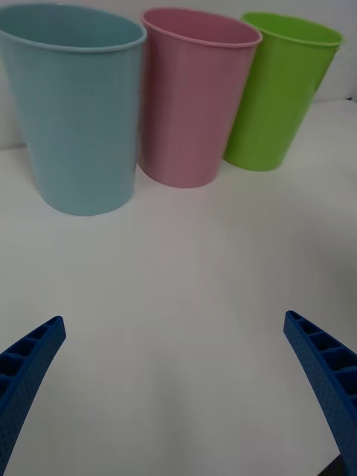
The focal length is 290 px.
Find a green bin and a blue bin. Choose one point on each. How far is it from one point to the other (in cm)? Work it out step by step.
Green bin: pixel (279, 89), depth ≈ 46.1 cm
Blue bin: pixel (74, 111), depth ≈ 31.9 cm
Gap in the image plane ≈ 29.2 cm
Depth gap = 46.1 - 31.9 = 14.2 cm
Distance = √(gap in the image plane² + depth gap²) = √(29.2² + 14.2²) = 32.5 cm
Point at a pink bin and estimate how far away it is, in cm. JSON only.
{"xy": [193, 97], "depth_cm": 39.4}
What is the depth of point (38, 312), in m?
0.326
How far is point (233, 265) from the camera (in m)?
0.409
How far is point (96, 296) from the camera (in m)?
0.349
